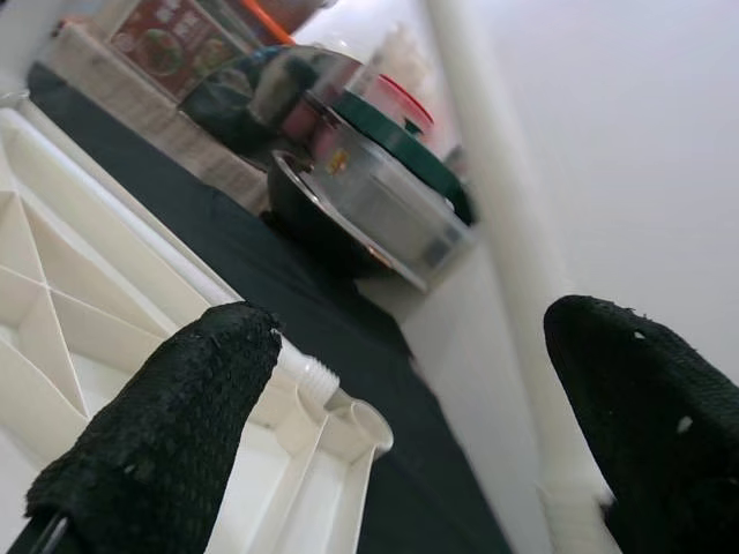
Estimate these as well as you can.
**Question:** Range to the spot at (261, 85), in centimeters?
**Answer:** 99.5 centimeters

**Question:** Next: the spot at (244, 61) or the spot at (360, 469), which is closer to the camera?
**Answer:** the spot at (360, 469)

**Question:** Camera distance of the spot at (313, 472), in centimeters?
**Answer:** 34.8 centimeters

